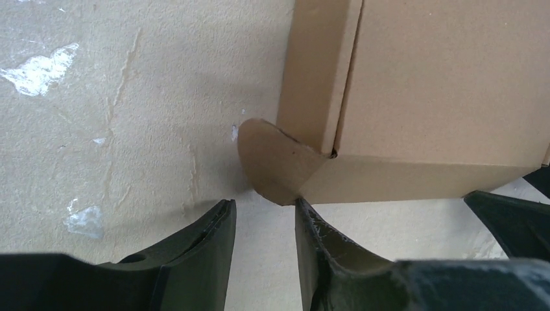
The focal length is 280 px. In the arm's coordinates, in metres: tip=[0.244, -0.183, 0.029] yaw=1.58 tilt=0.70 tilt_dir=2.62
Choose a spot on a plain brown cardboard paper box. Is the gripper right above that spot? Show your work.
Plain brown cardboard paper box: at (415, 93)
Spot straight below the gripper: (253, 193)
Gap right in the image ≈ 0.059 m
Gap up in the image ≈ 0.058 m
Image right, in the arm's axes = (cos(yaw), sin(yaw)) = (cos(1.58), sin(1.58)) = (-0.009, 1.000)
Image up, in the arm's axes = (-sin(yaw), cos(yaw)) = (-1.000, -0.009)
Move = gap right * image right + gap up * image up = 0.059 * (-0.009, 1.000) + 0.058 * (-1.000, -0.009) = (-0.059, 0.058) m
New position = tip + move = (0.244, -0.183) + (-0.059, 0.058) = (0.185, -0.125) m
Distance to move = sqrt((-0.059)^2 + 0.058^2) = 0.083 m
Lined up (within 0.02 m)? 0.083 >= 0.02, so no
